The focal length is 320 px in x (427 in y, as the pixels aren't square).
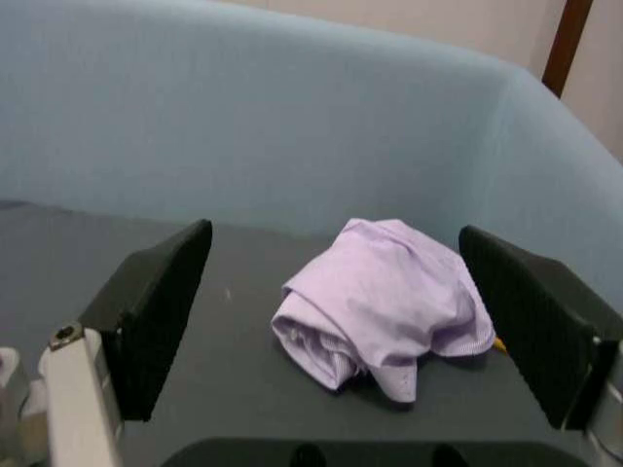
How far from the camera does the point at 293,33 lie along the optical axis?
684 millimetres

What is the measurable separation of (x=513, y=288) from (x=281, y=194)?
68.1cm

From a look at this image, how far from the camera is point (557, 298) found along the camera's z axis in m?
0.085

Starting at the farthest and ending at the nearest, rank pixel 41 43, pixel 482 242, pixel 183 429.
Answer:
1. pixel 41 43
2. pixel 183 429
3. pixel 482 242

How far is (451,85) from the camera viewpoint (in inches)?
28.97

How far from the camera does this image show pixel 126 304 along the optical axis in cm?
8.0

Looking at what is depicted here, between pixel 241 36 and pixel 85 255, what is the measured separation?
0.441 metres

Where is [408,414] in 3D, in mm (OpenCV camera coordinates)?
(117, 157, 368)

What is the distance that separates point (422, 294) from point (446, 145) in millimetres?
458

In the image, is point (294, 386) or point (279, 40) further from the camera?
point (279, 40)

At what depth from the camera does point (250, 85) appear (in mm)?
696

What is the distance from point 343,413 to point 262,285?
227mm

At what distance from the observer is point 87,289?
45.1 cm

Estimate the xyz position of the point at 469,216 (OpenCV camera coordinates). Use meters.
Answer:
(0.419, -0.039, 0.814)

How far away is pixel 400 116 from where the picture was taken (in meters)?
0.743

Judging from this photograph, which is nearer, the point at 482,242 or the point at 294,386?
the point at 482,242

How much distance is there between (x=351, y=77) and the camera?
71.1 centimetres

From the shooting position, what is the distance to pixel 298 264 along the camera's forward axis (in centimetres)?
60.9

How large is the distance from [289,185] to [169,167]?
27.7 cm

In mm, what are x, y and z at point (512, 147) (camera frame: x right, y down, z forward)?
(471, -154, 720)

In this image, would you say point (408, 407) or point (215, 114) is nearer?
point (408, 407)

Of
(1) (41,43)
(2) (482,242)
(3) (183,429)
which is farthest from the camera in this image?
(1) (41,43)

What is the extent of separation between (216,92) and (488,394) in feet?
2.143
